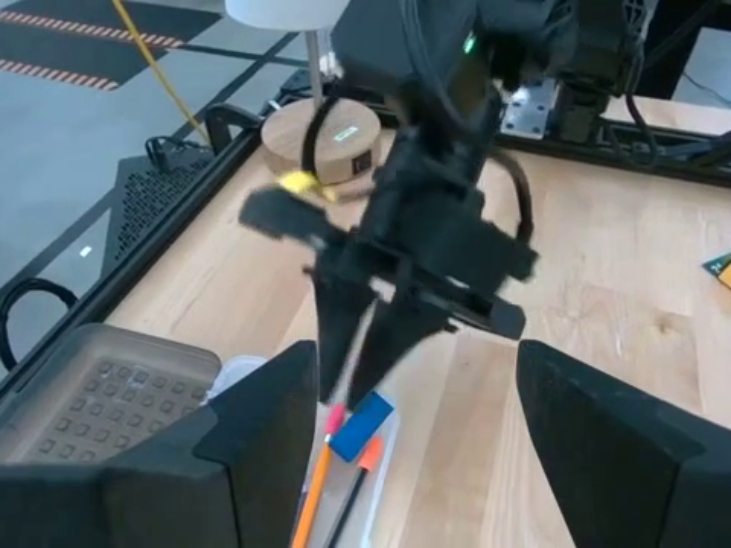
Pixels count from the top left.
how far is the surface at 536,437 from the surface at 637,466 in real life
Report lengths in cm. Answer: It comes to 3.1 cm.
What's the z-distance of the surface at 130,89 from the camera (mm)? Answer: Depth: 2551 mm.
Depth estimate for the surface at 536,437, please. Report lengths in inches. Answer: The surface at 536,437 sits about 3.8 in away.
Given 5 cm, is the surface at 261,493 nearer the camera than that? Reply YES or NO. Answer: NO.
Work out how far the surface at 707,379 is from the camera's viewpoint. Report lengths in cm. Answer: About 37.6 cm from the camera.
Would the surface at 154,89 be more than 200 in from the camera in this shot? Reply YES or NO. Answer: NO.
